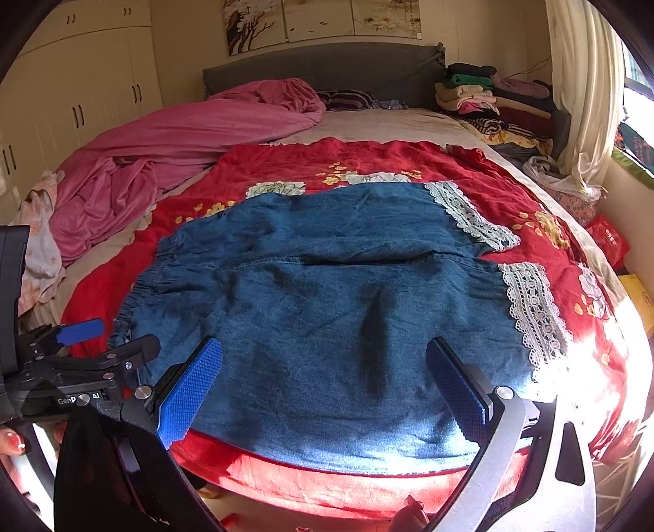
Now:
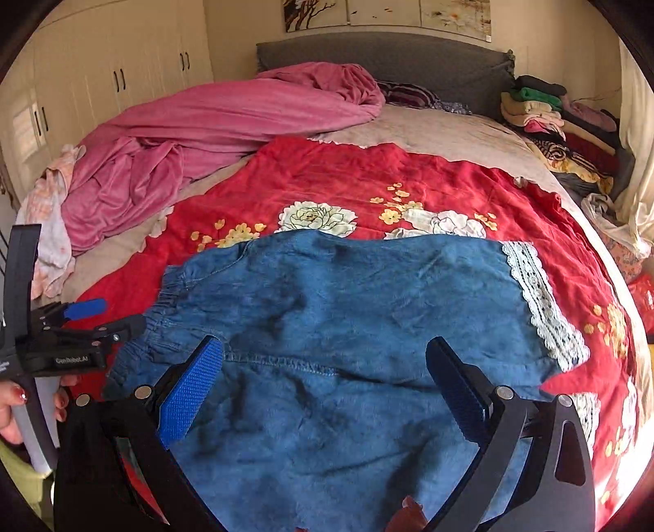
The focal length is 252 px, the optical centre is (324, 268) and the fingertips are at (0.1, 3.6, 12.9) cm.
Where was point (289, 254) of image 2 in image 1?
[257, 207]
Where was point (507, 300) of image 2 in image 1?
[432, 215]
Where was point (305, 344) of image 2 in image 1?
[276, 246]
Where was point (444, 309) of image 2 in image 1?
[378, 223]
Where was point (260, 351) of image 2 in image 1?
[244, 261]
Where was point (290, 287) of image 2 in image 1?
[260, 224]
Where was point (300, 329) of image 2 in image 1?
[271, 242]
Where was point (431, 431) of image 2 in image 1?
[382, 284]
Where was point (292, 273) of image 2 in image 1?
[261, 217]
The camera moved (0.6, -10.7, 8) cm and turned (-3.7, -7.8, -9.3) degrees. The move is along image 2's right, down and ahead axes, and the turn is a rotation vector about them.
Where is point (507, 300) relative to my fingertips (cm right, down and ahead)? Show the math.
Same point in image 1: (432, 215)
Lens distortion: too large to triangulate
Depth ≈ 23.3 cm
Right of the camera ≈ 21.2 cm
Down from the camera ≈ 3.7 cm
Offset = (right, down, depth) − fingertips = (21.2, 3.7, 23.3) − (0.1, 3.6, 12.9) = (21.1, 0.1, 10.4) cm
Between the fingers? no
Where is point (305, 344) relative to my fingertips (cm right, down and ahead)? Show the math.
Same point in image 1: (276, 246)
Lens distortion: small
With the camera's turn undone = (276, 246) rotated by (3.7, 7.8, 9.3) degrees = (316, 225)
Disparity in y = 225 − 344 = -119 px
Pixels from centre = 225 − 268 = -43 px
Depth = (focal length × move down − pixels from centre × move ahead) ÷ disparity = (252 × (-10.7) − (-43) × 8) ÷ (-119) = (-2696.4 − (-344)) ÷ (-119) = -2352.4 ÷ (-119) = 19.8 cm
Right of the camera ≈ -1.5 cm
Down from the camera ≈ 6.2 cm
Offset = (right, down, depth) − fingertips = (-1.5, 6.2, 19.8) − (0.1, 3.6, 12.9) = (-1.6, 2.6, 6.9) cm
Between the fingers? no
